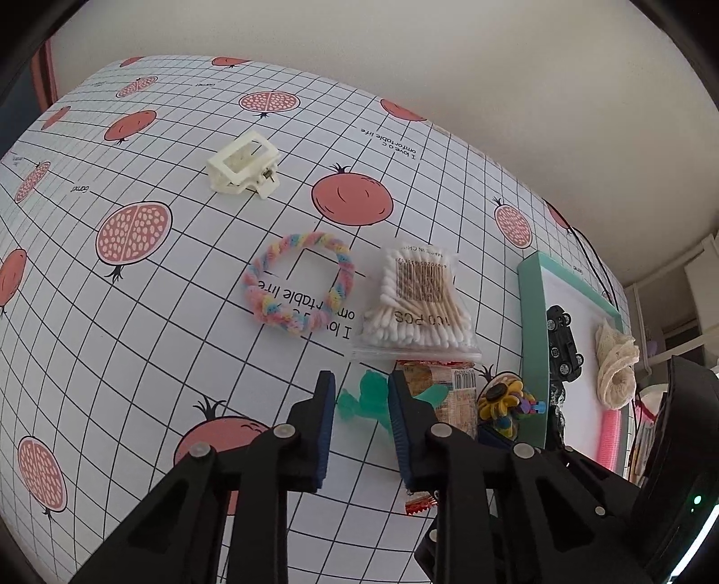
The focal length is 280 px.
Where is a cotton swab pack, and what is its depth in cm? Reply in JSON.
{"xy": [420, 319], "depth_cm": 16.4}
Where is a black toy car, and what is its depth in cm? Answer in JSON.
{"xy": [565, 361], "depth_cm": 19.5}
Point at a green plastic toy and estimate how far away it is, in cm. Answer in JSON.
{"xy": [370, 406], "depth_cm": 13.8}
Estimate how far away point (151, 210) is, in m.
0.161
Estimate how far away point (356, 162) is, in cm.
23.5
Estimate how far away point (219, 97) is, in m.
0.226
